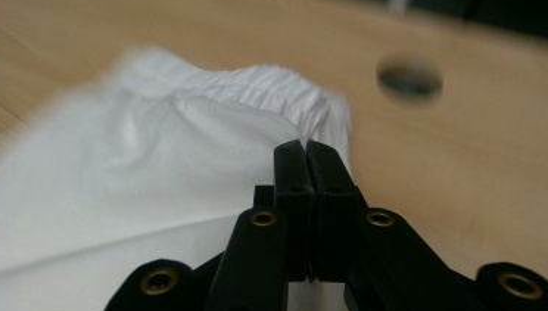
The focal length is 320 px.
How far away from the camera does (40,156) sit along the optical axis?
22.3cm

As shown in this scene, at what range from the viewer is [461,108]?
238mm

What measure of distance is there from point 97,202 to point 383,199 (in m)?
0.18

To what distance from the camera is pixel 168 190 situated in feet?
0.64

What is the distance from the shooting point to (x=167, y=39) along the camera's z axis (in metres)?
0.30

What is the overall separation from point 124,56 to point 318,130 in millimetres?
193

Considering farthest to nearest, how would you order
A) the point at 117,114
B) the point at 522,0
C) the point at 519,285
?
the point at 522,0 > the point at 117,114 > the point at 519,285

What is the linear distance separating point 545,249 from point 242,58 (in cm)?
24.6

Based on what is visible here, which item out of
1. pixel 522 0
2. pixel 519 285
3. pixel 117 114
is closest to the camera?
pixel 519 285

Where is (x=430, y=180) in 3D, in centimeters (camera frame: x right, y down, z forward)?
(9.9, 1.6, 20.3)

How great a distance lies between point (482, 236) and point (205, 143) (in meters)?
0.17

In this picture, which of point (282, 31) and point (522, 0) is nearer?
point (282, 31)

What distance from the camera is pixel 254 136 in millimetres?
197

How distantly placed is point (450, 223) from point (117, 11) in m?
0.36

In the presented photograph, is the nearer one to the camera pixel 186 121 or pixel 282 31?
pixel 186 121

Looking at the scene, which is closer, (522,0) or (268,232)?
(268,232)

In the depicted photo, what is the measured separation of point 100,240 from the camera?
0.611 ft

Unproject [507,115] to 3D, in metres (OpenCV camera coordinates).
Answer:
(0.169, -0.029, 0.232)

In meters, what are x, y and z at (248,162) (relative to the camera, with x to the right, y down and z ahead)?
(-0.016, 0.004, 0.194)

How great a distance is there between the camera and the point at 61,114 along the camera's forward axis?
0.25 metres

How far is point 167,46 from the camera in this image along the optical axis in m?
0.29

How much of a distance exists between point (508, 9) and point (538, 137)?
1557mm

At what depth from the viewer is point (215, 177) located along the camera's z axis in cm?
19.6
